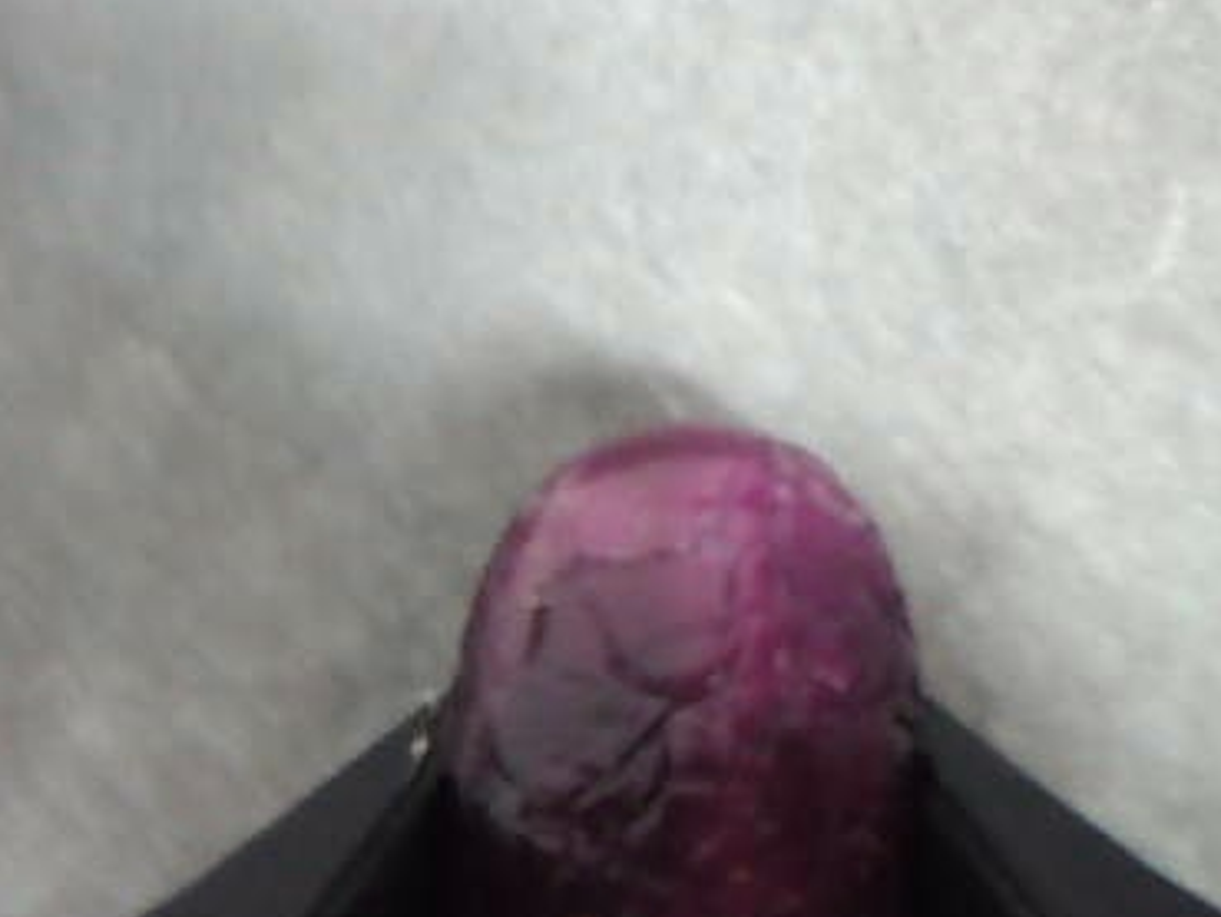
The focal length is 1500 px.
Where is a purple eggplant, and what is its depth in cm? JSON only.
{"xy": [683, 700], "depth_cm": 10.7}
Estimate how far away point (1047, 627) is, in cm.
14.6
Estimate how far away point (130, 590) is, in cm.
15.6
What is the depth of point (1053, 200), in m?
0.153
